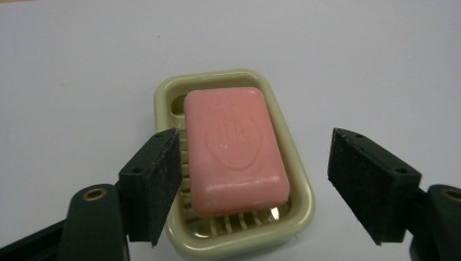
The length of the pink soap bar at column 234, row 149 is what? -> About 75 millimetres, I think.
How far apart, point to point, are the soap dish at column 239, row 239 and the pink soap bar at column 234, row 149? -> Somewhere around 46 millimetres.
Hey, how wide's the pink soap bar at column 234, row 149? -> Somewhere near 50 millimetres.
What is the distance between the camera and the pink soap bar at column 234, row 149? -> Close to 130 millimetres.
